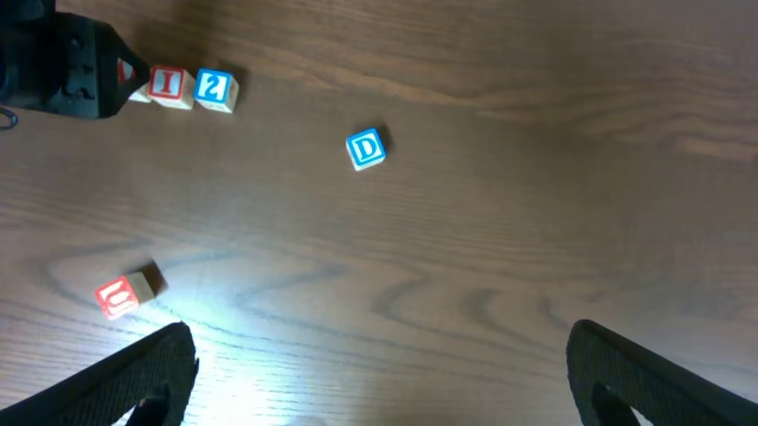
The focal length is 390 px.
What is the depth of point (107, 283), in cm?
36.7
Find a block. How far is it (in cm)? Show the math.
Pixel: (217, 89)
Opposite edges: (212, 109), (220, 71)
Apparent size = √((220 - 212)² + (109 - 71)²) = 39 px
Physical size ≈ 3.6 cm
Distance = focal length · physical size / apparent size = 390 · 3.6 / 39 = 36.0 cm
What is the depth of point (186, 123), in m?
0.38
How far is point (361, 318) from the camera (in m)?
0.39
